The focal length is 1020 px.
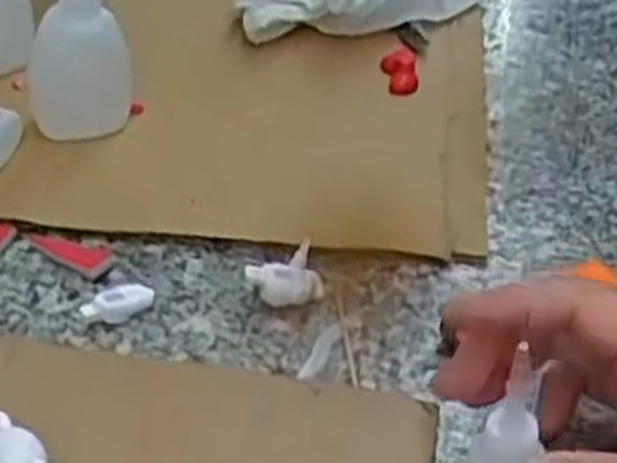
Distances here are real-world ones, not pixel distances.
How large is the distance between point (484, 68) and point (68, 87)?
0.221m

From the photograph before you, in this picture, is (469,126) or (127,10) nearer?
(469,126)

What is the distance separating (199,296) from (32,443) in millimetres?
100

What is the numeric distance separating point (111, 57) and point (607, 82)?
0.270m

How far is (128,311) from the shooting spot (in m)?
0.418

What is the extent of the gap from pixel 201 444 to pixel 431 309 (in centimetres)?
11.3

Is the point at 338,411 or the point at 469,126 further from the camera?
the point at 469,126

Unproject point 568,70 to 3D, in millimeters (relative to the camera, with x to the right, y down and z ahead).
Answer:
(146, -91, 561)

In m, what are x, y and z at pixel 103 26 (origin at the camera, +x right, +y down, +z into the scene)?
(-0.091, -0.092, 0.470)

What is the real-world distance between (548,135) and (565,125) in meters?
0.012

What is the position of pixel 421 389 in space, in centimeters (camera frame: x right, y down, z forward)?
(4.4, 6.1, 39.2)

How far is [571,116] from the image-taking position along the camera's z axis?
529mm

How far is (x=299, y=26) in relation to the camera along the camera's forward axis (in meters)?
0.553

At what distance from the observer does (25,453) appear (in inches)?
13.83

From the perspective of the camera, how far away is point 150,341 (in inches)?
16.24

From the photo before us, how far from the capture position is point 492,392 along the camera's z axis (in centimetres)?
34.6

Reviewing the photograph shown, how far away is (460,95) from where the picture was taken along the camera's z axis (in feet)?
1.745

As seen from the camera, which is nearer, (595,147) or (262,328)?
(262,328)

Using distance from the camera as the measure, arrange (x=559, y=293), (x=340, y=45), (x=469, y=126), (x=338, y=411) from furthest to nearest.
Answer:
1. (x=340, y=45)
2. (x=469, y=126)
3. (x=338, y=411)
4. (x=559, y=293)

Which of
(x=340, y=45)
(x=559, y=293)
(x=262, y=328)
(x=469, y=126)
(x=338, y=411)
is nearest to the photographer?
(x=559, y=293)

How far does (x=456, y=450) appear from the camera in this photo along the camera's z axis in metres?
0.370

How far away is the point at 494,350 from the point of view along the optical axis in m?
0.328

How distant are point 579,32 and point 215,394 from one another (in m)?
0.343
